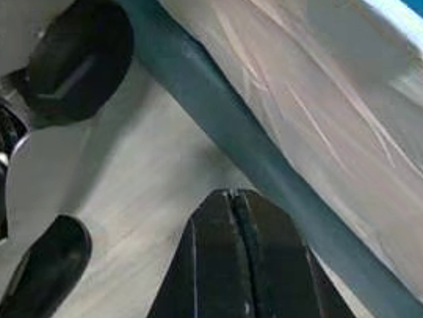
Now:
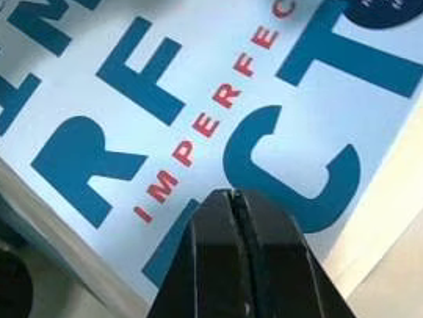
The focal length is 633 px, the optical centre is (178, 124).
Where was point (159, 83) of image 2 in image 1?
out of view
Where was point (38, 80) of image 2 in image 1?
out of view
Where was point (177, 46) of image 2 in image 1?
out of view
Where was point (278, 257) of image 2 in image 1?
on the gripper
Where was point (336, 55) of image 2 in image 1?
out of view
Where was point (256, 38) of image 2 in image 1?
out of view
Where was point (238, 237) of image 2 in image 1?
on the gripper
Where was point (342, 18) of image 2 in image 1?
out of view
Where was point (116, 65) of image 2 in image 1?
out of view
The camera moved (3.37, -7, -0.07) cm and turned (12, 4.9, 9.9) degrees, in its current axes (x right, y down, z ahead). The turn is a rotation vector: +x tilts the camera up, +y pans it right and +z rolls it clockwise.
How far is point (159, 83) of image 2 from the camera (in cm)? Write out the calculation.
Same point in image 1: out of view, so can't triangulate
Depth ≈ 17.0 cm
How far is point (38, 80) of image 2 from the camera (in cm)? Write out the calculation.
Same point in image 1: out of view, so can't triangulate
Depth ≈ 20.8 cm
